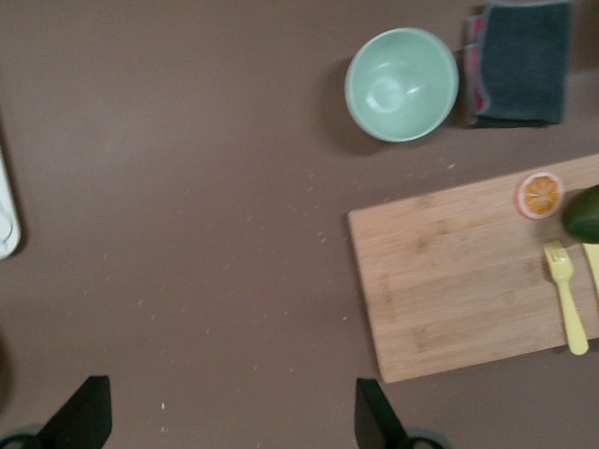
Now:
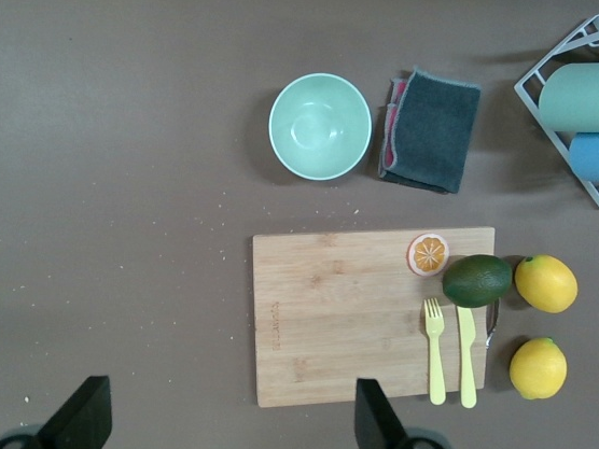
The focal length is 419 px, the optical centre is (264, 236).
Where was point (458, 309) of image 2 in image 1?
[585, 247]
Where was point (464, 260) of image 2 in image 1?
[585, 192]
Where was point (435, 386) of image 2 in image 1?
[574, 334]
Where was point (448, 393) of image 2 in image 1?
[591, 341]
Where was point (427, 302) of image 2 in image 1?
[547, 246]
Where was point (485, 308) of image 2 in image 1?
out of view
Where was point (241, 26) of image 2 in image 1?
[298, 5]
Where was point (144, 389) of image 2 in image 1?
[269, 381]
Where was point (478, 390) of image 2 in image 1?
out of view
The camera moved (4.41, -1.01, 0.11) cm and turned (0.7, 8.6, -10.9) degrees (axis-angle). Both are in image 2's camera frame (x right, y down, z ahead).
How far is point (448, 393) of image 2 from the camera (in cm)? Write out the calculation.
Match in image 1: (591, 341)
Lens distortion: small
Corrected for the turn = (591, 341) rotated by (-0.7, -8.6, 10.9) degrees = (478, 386)
Shift in x = 478 - 448 = 30 px
Pixels from centre = 478 - 264 = 214 px
Depth = (focal length * move right - pixels from centre * move ahead) / shift = (419 * 4.41 - 214 * 0.11) / 30 = (1847.79 - 23.54) / 30 = 1824.25 / 30 = 60.8 cm
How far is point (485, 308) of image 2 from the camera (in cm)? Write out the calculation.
Match in image 1: out of view, so can't triangulate
Estimated depth: about 58.0 cm
